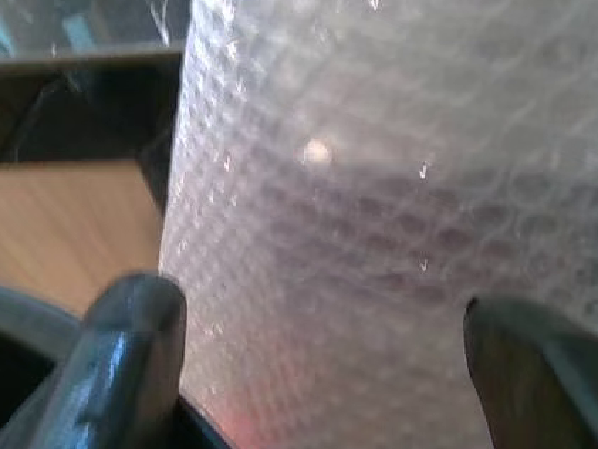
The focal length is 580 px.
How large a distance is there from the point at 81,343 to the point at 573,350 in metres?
0.062

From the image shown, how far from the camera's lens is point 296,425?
19.2cm

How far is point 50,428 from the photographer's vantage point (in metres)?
0.061

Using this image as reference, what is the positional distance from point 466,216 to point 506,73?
32mm

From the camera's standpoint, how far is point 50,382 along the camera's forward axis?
68mm

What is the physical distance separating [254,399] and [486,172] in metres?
0.121

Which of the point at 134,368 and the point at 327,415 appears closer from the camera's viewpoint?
the point at 134,368

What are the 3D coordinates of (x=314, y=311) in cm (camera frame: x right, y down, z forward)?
(0.4, 2.5, 16.4)

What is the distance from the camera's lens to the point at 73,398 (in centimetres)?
6.4

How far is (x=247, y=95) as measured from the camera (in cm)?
14.2

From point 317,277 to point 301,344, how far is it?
0.089ft

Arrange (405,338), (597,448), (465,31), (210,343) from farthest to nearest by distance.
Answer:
(210,343)
(405,338)
(465,31)
(597,448)

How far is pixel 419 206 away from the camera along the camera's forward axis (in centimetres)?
12.9

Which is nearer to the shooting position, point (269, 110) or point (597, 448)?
point (597, 448)

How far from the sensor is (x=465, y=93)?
113 mm

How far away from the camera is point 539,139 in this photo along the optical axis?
0.369 ft

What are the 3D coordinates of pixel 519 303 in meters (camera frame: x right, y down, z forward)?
(0.036, 0.013, 0.095)
